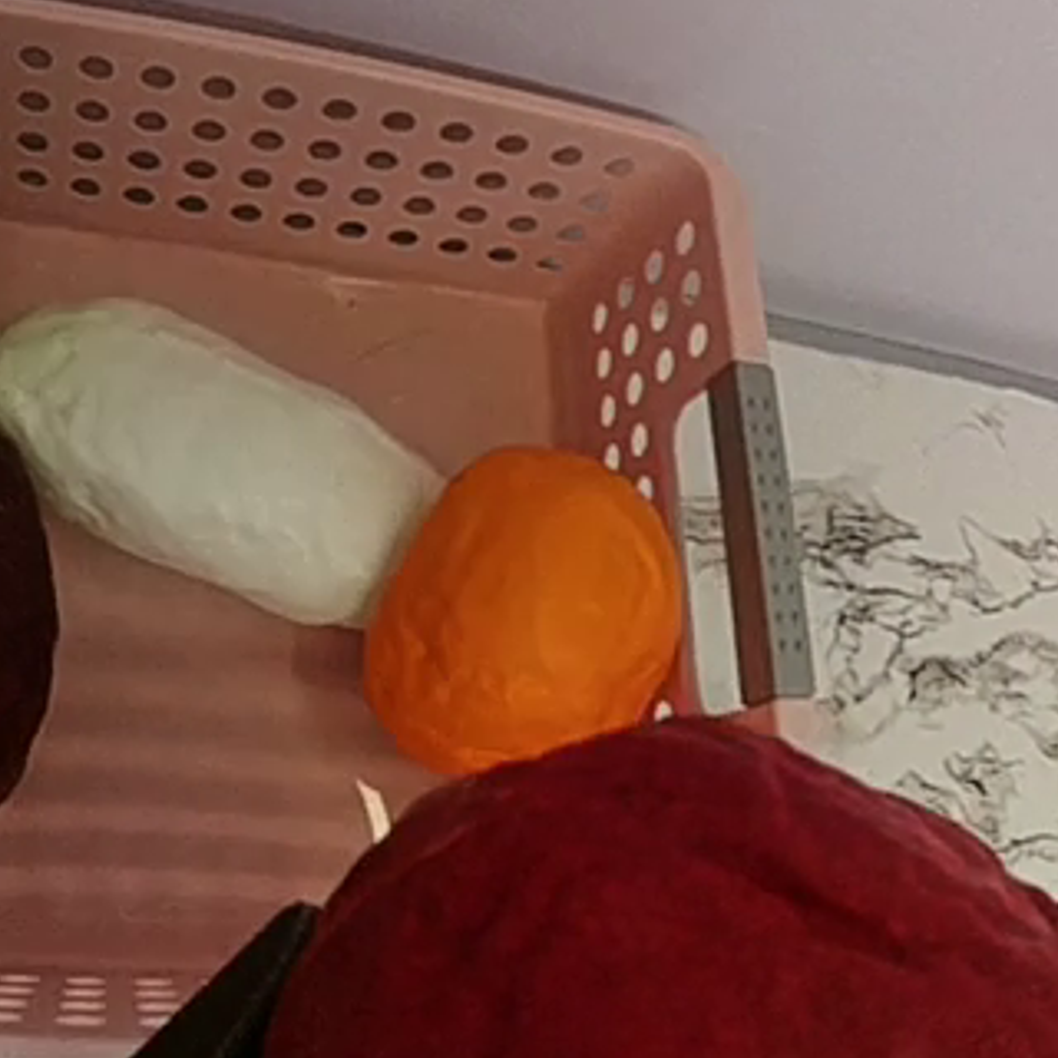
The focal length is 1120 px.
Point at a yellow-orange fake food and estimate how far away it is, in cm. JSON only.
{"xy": [524, 629], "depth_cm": 21.7}
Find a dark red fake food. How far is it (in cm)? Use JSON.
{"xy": [666, 940], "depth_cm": 6.2}
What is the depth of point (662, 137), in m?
0.281
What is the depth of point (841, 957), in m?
0.063
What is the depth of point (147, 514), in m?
0.217
